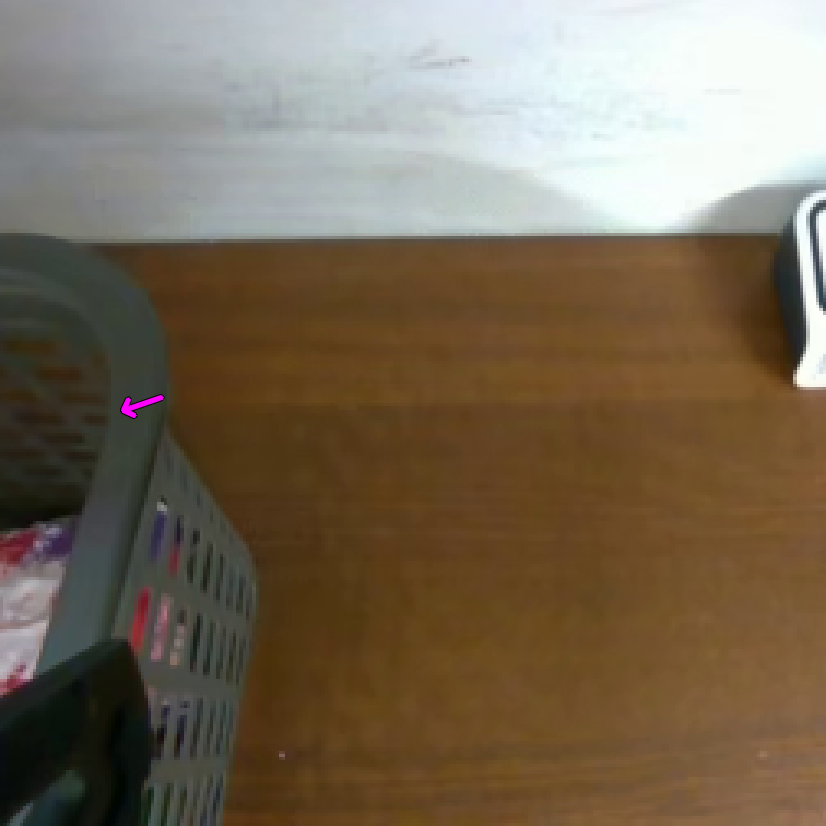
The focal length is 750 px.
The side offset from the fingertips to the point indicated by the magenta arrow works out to 12.8 cm left.
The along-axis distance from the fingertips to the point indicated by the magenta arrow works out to 14.7 cm.
